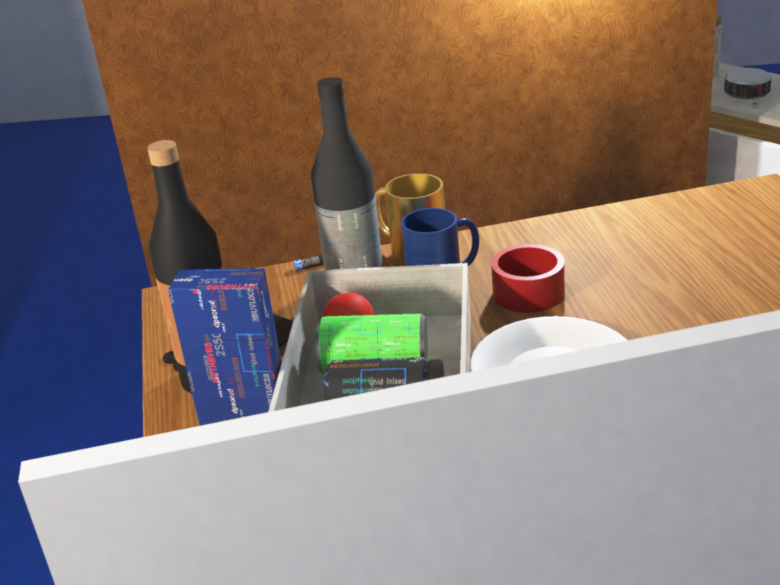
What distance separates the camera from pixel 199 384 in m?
1.15

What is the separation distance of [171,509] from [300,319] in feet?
1.90

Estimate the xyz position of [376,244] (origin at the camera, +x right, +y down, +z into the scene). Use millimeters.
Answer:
(-17, -60, 1338)

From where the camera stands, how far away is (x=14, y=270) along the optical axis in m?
3.54

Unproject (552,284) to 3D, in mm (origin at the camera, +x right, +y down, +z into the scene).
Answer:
(203, -10, 1319)

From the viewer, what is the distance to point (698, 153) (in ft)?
6.04

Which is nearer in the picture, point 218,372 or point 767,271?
point 218,372

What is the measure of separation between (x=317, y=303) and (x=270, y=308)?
8.55 inches

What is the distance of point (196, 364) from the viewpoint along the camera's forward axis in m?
1.14

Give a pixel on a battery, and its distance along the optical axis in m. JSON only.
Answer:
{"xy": [308, 263], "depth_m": 1.475}

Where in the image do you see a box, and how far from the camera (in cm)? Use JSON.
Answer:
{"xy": [227, 340], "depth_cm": 111.4}

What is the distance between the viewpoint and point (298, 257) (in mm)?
1779

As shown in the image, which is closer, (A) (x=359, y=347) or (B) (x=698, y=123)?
(A) (x=359, y=347)

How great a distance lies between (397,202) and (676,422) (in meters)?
0.73

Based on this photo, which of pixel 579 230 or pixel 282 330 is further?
pixel 579 230

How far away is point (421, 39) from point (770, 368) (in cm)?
104.2

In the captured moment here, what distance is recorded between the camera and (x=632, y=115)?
5.830 feet

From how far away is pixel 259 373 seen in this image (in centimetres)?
113.1

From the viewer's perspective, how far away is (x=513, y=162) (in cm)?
177.4
